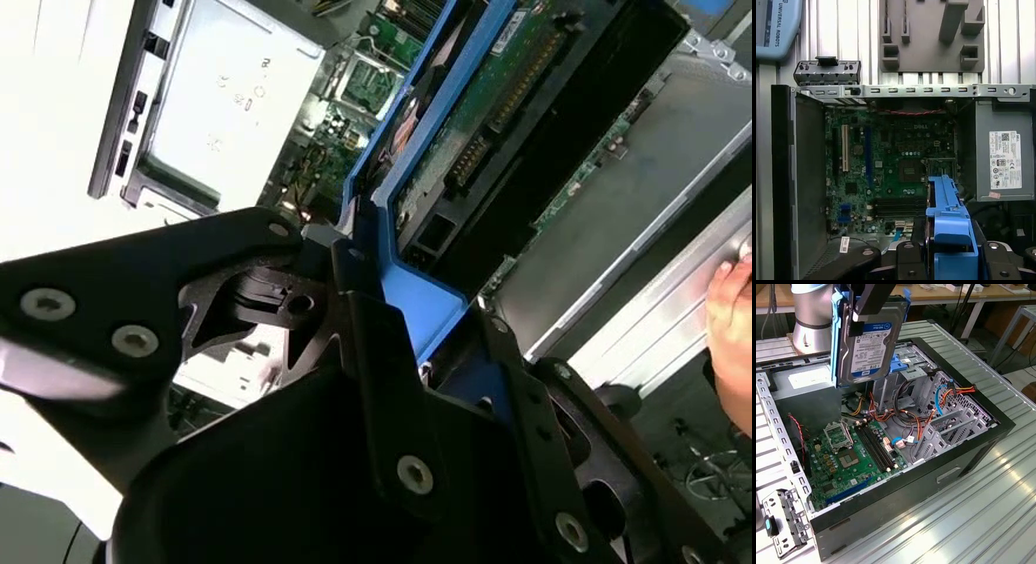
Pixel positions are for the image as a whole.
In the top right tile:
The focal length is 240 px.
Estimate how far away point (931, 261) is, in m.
0.116
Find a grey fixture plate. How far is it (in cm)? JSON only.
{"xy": [933, 29], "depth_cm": 46.7}
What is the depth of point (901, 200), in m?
0.450
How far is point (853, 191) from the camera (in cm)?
44.8
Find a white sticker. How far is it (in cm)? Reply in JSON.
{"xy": [1005, 160], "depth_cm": 31.9}
